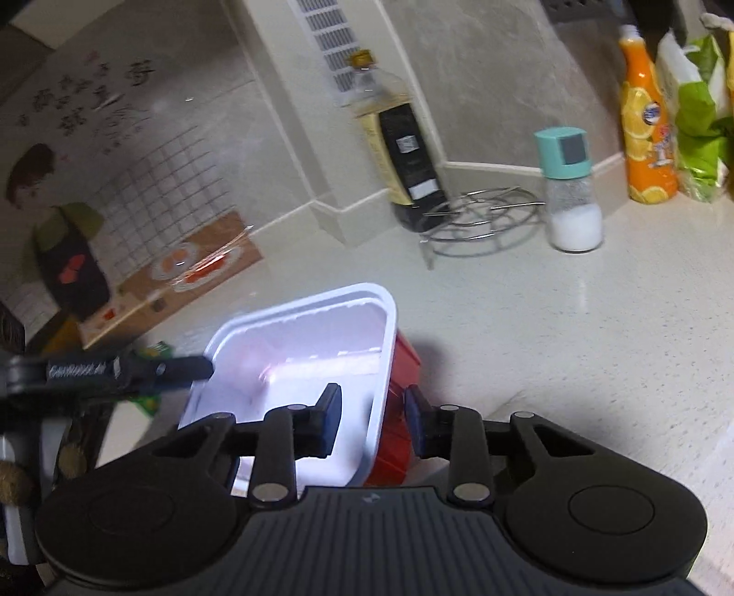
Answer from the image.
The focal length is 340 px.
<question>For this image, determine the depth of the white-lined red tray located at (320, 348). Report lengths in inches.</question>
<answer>8.5 inches</answer>
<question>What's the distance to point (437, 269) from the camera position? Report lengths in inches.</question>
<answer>14.3 inches</answer>
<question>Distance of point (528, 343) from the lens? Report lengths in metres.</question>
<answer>0.226 metres</answer>
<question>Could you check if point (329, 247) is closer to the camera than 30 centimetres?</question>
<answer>No</answer>
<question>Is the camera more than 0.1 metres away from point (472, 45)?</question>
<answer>Yes</answer>
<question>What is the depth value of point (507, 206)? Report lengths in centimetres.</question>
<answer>36.8 centimetres</answer>
